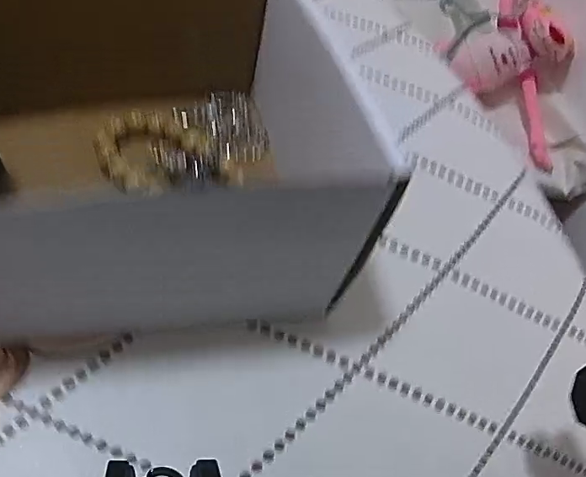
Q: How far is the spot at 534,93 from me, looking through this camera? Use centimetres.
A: Its depth is about 71 centimetres.
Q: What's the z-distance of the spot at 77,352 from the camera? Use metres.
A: The depth is 0.15 metres.
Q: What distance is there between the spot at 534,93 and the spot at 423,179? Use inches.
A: Roughly 24 inches.
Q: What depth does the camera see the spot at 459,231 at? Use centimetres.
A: About 22 centimetres from the camera.
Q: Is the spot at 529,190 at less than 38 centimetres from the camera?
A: Yes.
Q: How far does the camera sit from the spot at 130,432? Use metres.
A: Depth: 0.14 metres.
